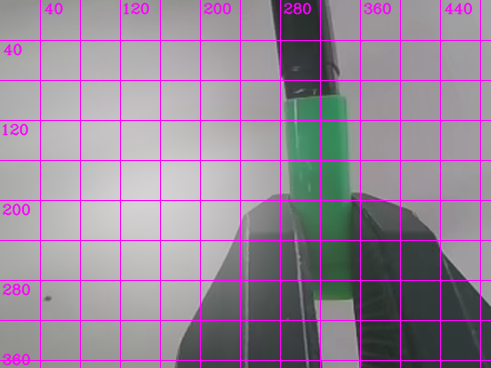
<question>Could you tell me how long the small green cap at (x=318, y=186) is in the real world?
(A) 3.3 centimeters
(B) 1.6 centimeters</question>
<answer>A</answer>
